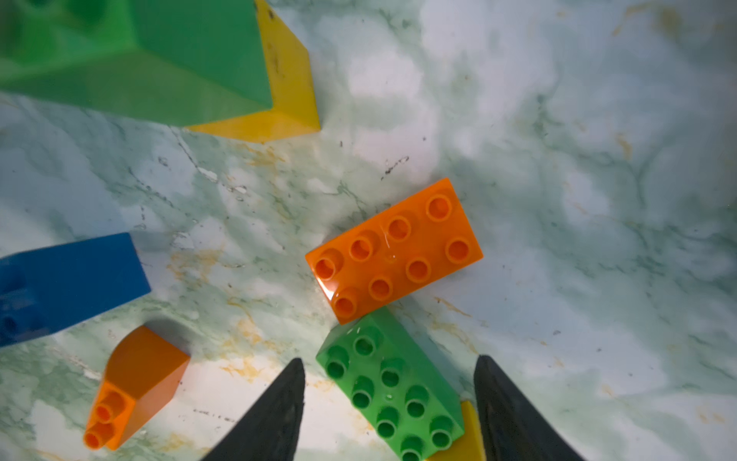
Along its own axes, the gripper should go toward the orange oblong brick near (395, 249) by 0.2 inches right and 1.4 inches up.
For pointing at the green oblong brick near (391, 395), the required shift in the wrist image is down.
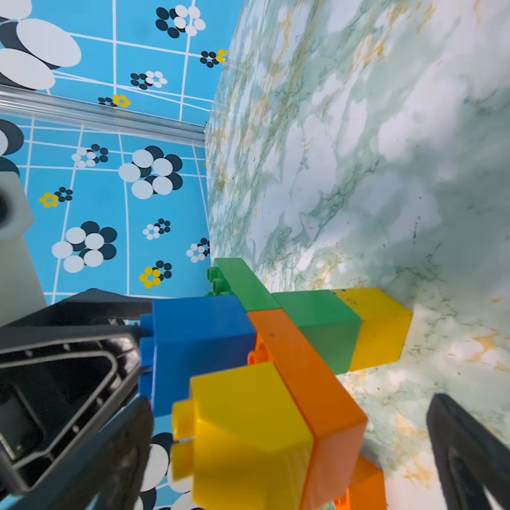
Along its own axes, the gripper should go toward the orange brick near (304, 366) by 0.3 inches right and 0.3 inches up.
For pointing at the yellow brick near (242, 410), the required shift in the wrist image is up.
